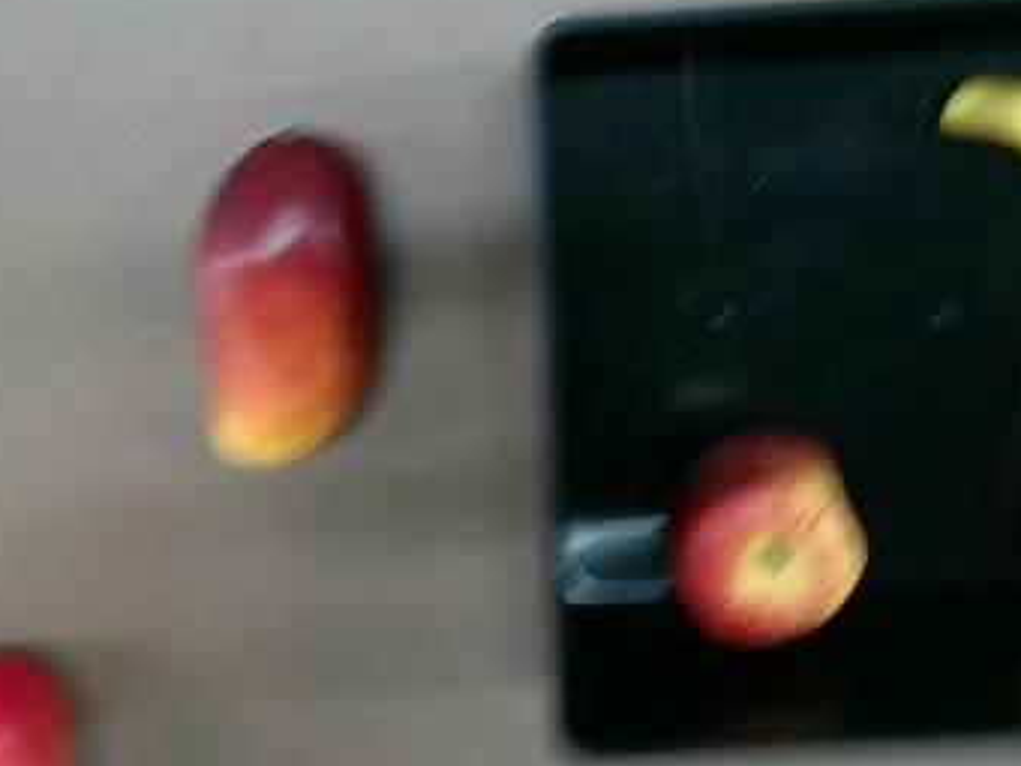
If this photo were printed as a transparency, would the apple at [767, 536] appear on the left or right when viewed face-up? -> right
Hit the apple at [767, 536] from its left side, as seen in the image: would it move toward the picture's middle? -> no
